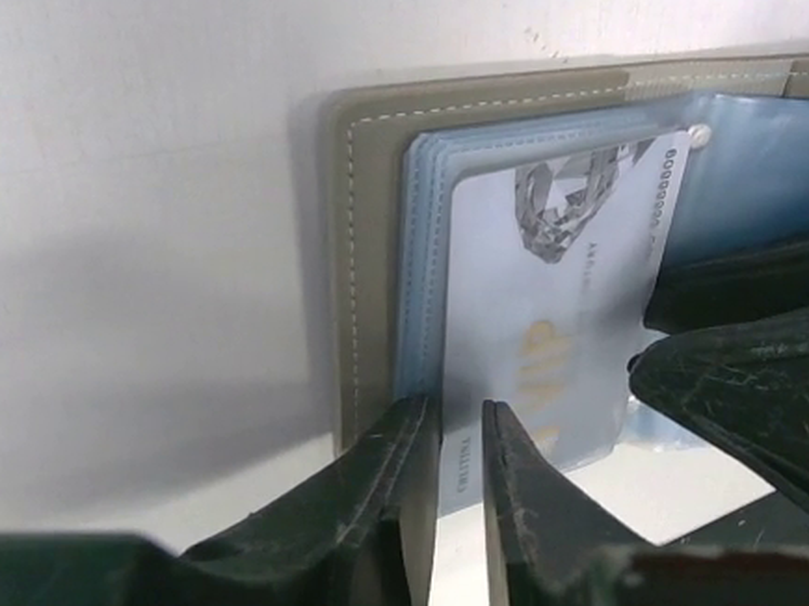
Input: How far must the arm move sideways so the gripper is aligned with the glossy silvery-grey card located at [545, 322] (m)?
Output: right by 0.018
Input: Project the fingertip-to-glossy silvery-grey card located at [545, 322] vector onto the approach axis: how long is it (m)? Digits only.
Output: 0.014
